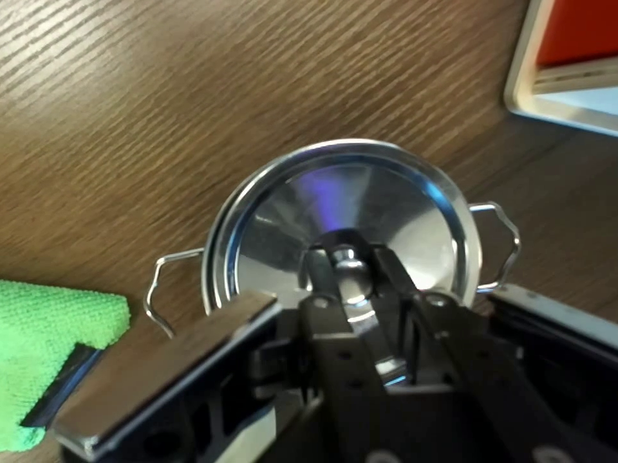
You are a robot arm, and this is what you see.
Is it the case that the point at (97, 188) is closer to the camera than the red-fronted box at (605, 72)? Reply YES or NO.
NO
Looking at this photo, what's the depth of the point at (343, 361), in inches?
It's 4.0in away.
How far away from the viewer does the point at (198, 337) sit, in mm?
Depth: 107mm.
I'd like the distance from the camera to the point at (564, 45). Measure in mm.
Maybe 173mm.
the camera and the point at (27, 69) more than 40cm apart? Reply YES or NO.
NO
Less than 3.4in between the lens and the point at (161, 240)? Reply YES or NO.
NO
